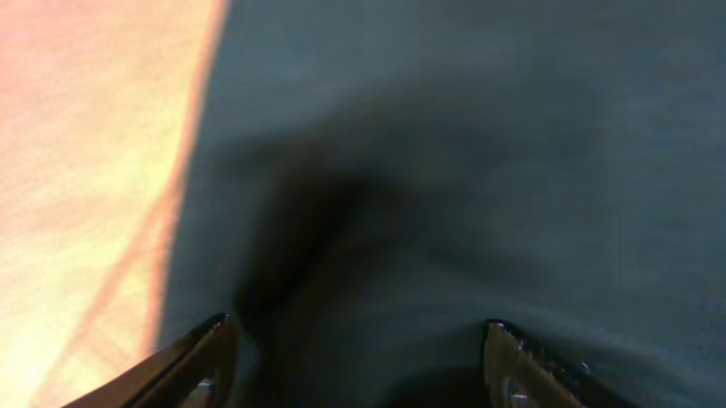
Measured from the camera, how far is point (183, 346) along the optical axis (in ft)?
0.240

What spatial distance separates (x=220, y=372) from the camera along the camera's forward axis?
0.277ft

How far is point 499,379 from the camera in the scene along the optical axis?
3.38 inches

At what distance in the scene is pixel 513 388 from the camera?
7.9 cm

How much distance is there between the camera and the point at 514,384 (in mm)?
78

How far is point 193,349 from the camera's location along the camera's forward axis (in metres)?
0.073
